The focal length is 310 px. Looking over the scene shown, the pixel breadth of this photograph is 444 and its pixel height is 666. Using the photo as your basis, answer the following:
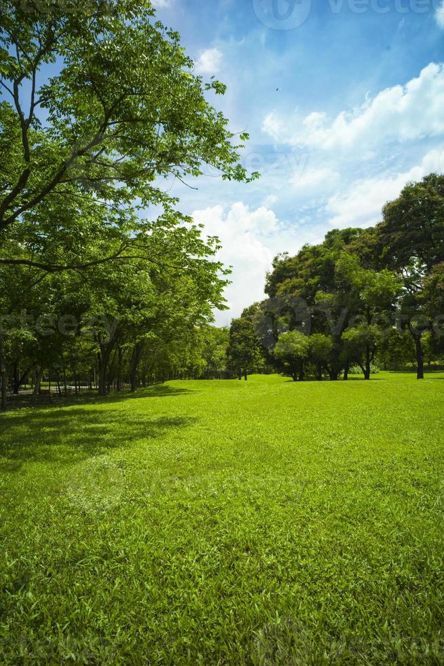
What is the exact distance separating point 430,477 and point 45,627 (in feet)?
20.8

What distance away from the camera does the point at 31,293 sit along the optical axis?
15039mm

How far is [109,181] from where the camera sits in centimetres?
1074

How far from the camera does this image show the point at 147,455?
25.5 feet

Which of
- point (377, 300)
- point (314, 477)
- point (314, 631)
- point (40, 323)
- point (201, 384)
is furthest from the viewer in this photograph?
point (201, 384)

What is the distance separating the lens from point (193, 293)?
14430mm

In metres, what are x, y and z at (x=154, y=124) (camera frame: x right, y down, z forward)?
(-2.01, -6.20, 9.27)

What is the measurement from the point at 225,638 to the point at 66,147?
1166 centimetres

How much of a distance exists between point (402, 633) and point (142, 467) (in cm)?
535

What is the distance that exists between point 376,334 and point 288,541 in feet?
97.3

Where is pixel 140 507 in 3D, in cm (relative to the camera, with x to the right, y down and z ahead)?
(-128, 275, 491)

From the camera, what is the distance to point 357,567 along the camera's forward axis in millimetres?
3414

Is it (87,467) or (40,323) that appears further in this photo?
(40,323)

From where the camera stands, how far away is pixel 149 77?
8.20 m

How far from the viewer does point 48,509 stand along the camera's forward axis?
16.2 feet

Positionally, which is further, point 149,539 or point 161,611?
point 149,539

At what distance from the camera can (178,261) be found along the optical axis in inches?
486

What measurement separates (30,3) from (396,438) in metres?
14.2

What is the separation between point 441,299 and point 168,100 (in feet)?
83.6

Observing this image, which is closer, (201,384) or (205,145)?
(205,145)

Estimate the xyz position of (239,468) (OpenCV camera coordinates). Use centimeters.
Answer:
(38, 287, 661)

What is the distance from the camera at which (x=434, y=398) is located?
53.1ft

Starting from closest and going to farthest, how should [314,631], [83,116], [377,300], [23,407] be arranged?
[314,631], [83,116], [23,407], [377,300]
